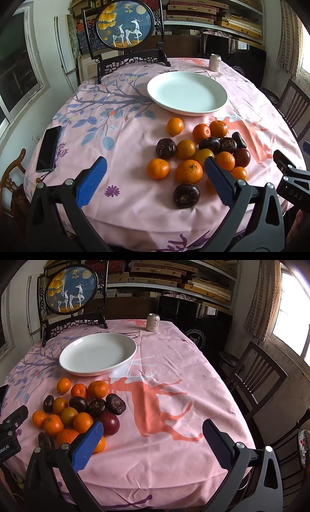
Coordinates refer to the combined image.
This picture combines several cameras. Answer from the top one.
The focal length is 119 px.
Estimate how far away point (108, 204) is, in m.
0.150
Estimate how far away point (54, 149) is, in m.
0.230
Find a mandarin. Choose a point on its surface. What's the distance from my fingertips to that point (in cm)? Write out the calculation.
Where the fingertips would meet: at (154, 153), depth ≈ 13.1 cm
Mandarin: at (158, 168), depth ≈ 17.7 cm
Forward = object depth - fingertip depth = 17.7 - 13.1 = 4.6 cm
Right of the fingertips ≈ 0.5 cm
Down from the fingertips ≈ 3.7 cm
Total distance = √(forward² + right² + down²) = √(4.6² + 0.5² + 3.7²) = 5.9 cm
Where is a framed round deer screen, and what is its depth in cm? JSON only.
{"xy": [123, 25], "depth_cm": 42.2}
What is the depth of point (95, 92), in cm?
44.4
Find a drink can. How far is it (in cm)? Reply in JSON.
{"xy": [215, 62], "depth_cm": 49.9}
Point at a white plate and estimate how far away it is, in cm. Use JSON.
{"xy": [187, 92], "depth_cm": 37.0}
